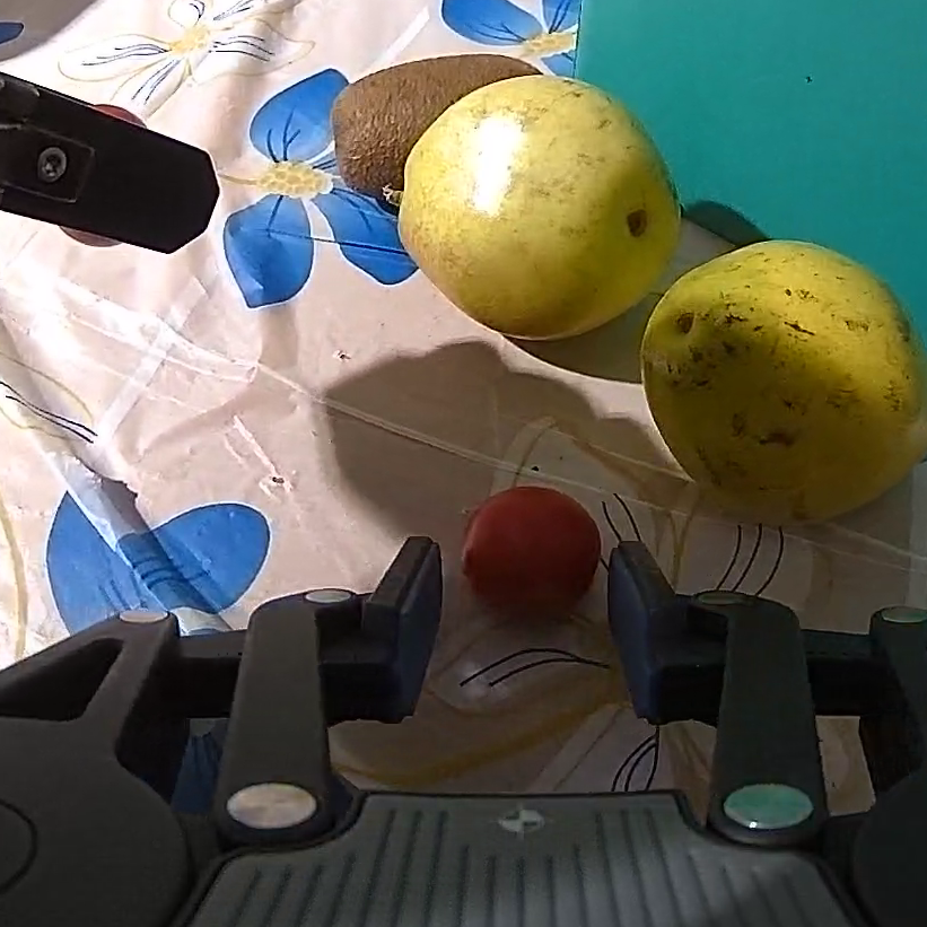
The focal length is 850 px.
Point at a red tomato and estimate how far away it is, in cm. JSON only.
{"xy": [531, 539], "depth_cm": 16.3}
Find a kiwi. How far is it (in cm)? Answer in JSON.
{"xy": [381, 116], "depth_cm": 22.3}
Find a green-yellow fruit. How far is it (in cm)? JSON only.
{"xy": [794, 391], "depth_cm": 14.8}
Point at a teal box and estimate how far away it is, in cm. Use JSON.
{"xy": [889, 29], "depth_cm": 16.7}
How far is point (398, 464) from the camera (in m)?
0.193
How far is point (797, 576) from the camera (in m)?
0.179
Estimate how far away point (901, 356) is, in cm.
15.2
